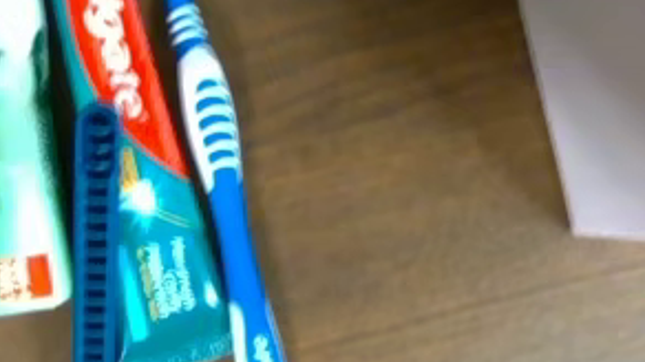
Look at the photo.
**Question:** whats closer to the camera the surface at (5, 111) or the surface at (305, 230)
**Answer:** the surface at (5, 111)

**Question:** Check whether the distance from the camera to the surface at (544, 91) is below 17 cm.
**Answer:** no

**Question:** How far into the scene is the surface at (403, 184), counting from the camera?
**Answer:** 21.7 cm

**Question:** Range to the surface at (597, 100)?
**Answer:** 20.1 cm

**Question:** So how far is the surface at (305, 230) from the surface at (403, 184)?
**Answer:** 3.3 cm

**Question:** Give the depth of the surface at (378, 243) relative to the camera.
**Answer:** 21.5 cm

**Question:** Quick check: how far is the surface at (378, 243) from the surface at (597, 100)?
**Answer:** 7.2 cm

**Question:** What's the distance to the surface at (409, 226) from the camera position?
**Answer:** 21.7 cm

